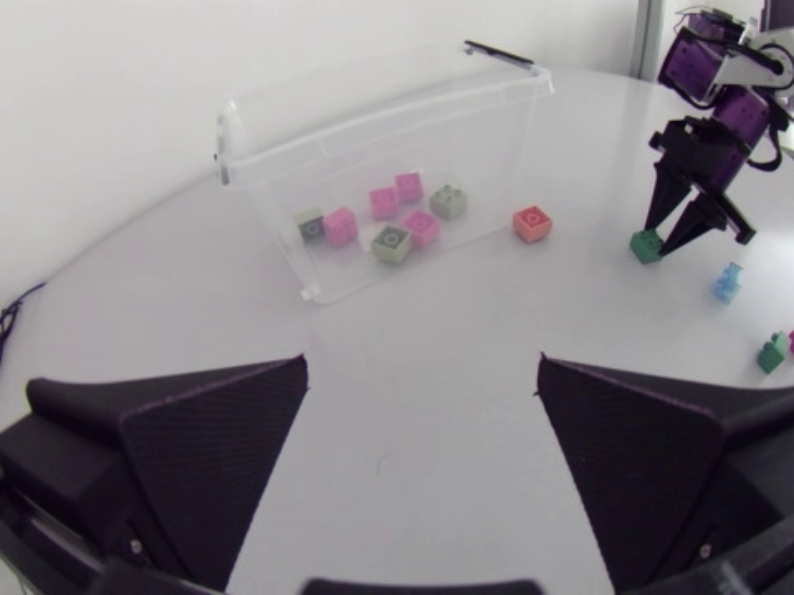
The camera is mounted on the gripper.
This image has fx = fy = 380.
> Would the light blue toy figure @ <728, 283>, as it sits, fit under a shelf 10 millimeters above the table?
No
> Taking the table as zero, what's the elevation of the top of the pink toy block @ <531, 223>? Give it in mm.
Its top is 22 millimeters up.
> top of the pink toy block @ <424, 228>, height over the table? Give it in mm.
Its top is 66 millimeters up.
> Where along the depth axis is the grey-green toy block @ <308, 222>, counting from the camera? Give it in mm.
Approximately 278 millimeters.
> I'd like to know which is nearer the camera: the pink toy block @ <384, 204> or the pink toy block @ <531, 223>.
the pink toy block @ <384, 204>
